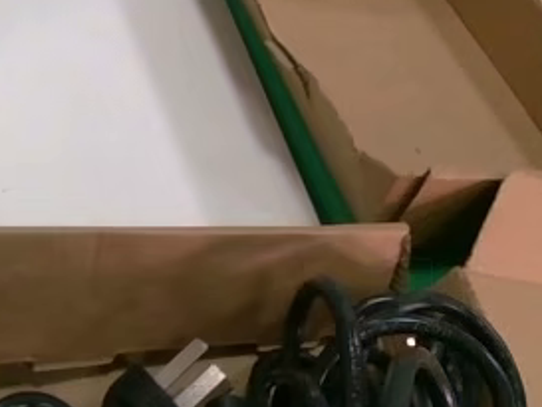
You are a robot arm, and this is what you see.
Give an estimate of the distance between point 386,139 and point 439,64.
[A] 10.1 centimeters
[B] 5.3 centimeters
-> [A] 10.1 centimeters
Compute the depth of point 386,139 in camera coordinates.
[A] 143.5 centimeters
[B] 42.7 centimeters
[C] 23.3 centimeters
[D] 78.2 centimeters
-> [B] 42.7 centimeters
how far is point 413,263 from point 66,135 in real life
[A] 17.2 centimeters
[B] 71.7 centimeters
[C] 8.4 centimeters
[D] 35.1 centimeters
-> [A] 17.2 centimeters
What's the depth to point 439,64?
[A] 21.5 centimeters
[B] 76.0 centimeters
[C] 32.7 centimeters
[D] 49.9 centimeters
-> [D] 49.9 centimeters
